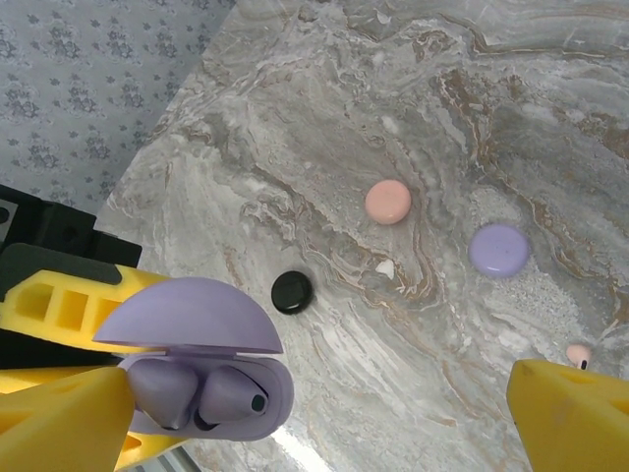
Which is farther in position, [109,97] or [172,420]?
[109,97]

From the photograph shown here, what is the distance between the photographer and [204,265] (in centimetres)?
51.9

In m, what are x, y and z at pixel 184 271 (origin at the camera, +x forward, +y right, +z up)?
(0.532, -0.183, -0.049)

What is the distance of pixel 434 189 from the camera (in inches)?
16.05

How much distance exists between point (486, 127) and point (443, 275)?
0.550 ft

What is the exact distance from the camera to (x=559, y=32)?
405 millimetres

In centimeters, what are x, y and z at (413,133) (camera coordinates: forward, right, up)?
(44.4, 11.3, 11.9)

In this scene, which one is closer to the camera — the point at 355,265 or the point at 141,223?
the point at 355,265

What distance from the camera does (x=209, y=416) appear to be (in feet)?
0.30

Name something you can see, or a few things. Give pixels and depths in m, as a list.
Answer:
- purple charging case [278,395]: 0.099 m

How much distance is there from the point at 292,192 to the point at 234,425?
0.41 meters

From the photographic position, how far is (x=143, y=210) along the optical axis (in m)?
0.62

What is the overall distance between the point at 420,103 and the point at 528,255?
0.22 m

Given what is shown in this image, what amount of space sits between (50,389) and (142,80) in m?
0.76

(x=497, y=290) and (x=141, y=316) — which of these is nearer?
(x=141, y=316)

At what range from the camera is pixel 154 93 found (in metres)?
0.74

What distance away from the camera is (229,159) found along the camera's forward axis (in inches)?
22.46

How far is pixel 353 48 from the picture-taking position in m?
0.54
